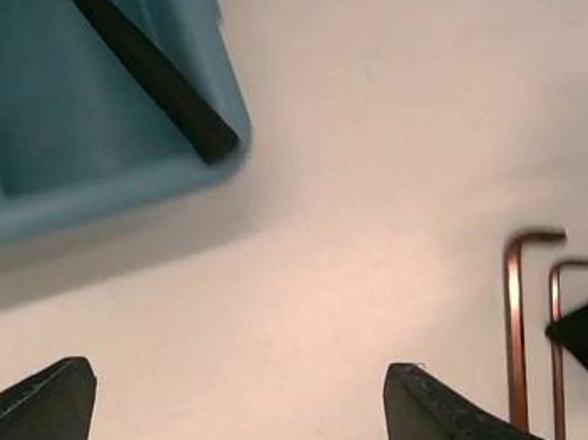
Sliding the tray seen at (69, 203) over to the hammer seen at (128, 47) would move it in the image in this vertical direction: up.
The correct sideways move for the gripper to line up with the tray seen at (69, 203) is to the left.
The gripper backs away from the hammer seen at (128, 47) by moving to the right.
